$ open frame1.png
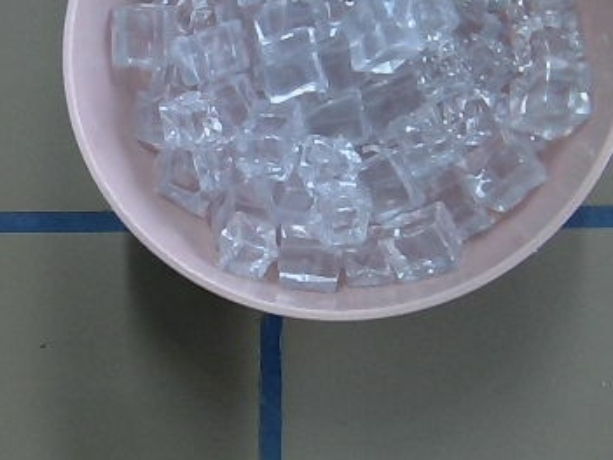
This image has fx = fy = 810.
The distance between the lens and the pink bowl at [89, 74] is thirty-one centimetres.
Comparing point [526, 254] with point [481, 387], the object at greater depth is point [481, 387].
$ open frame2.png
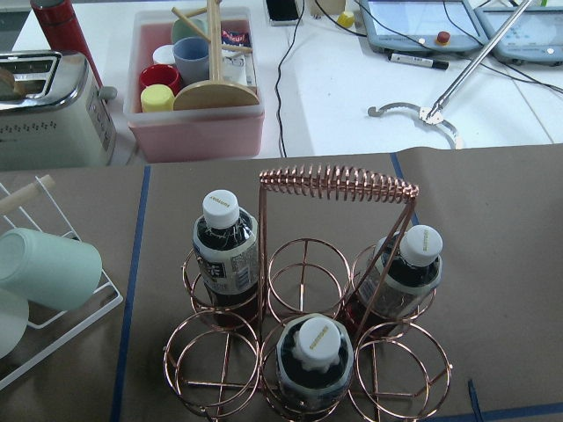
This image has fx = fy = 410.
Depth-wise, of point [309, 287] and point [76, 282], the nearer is point [76, 282].
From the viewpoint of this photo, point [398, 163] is sixty-seven centimetres away.
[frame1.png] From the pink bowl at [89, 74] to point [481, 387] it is twenty-two centimetres.
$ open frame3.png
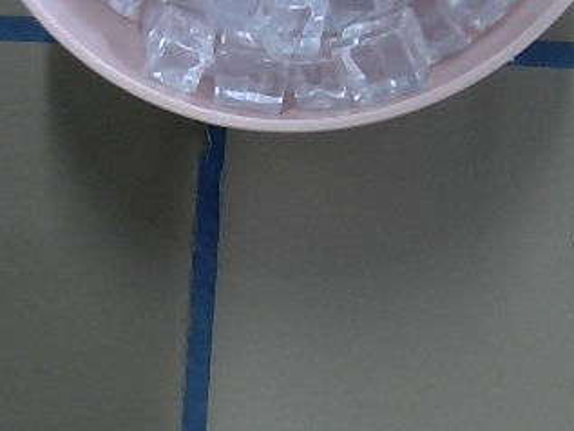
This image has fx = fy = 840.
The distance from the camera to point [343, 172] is thirty-four centimetres.
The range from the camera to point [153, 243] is thirty-four centimetres.
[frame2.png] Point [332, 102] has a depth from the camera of ninety-one centimetres.
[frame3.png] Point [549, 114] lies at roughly thirty-four centimetres from the camera.
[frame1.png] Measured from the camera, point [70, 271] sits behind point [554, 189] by eight centimetres.
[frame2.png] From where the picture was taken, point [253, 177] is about sixty-four centimetres away.
